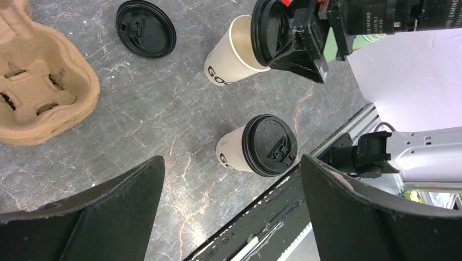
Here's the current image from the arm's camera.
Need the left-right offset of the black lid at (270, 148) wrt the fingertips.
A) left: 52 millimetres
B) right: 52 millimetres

B

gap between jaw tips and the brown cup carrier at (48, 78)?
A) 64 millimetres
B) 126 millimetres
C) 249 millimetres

C

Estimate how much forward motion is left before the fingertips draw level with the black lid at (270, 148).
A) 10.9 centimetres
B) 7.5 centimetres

A

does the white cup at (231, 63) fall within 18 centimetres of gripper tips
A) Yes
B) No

B

